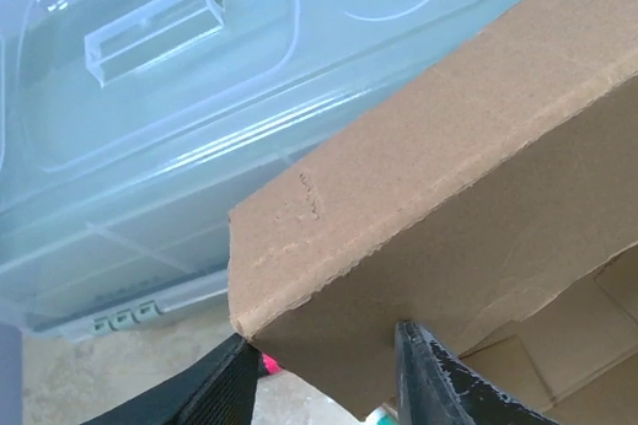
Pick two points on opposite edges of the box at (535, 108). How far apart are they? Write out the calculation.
True size ≈ 7.7 cm
Edges: (486, 28), (625, 251)
Size in pixels = √((625 − 486)² + (251 − 28)²) = 263 px
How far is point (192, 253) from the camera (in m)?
0.325
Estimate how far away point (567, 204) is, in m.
0.139
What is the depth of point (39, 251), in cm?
28.6
